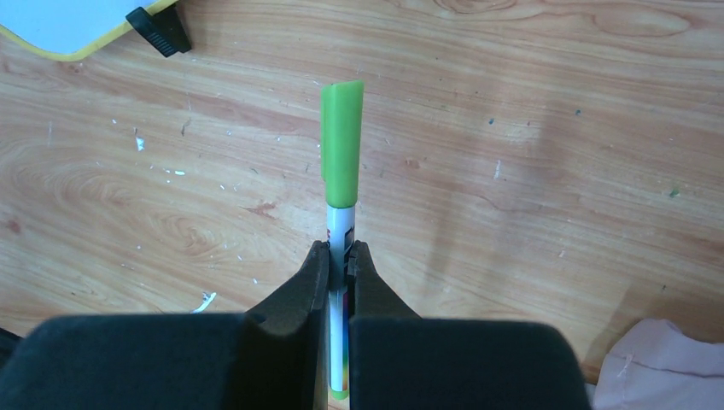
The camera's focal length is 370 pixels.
<question>Please tell me the depth of point column 651, row 108 as seen from the camera. I need it in m.</question>
<answer>roughly 0.192 meters</answer>
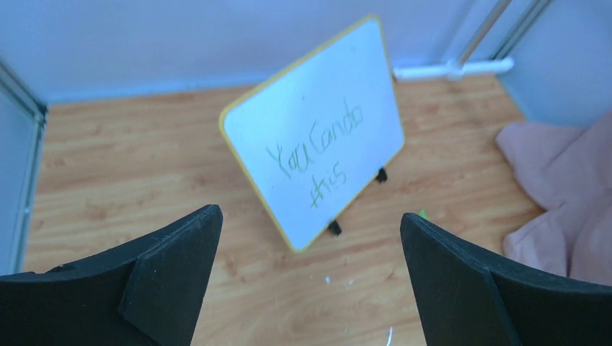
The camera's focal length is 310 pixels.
<question>Please tell me the depth of point column 16, row 63 as seen from the camera. I need it in m.</question>
<answer>roughly 0.581 meters</answer>
